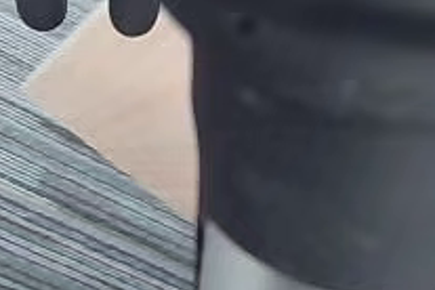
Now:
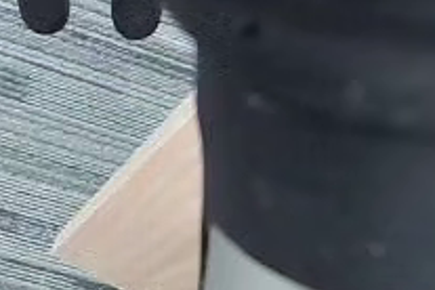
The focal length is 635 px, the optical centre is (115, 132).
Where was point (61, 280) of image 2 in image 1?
[27, 117]
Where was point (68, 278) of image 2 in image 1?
[33, 116]
